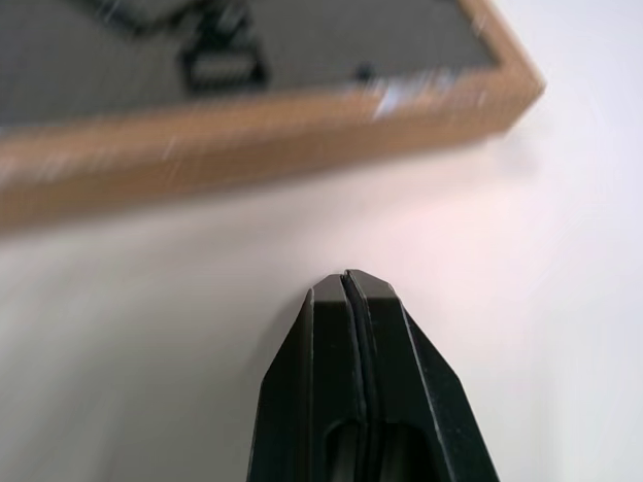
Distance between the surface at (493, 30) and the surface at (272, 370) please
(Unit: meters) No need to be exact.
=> 0.12 m
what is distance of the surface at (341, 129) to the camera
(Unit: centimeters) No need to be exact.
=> 10 cm
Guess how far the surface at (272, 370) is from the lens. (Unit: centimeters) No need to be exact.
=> 7 cm
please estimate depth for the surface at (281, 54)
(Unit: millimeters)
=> 107 mm
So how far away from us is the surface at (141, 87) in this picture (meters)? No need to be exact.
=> 0.09 m
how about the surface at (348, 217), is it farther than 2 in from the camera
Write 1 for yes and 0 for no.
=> 1
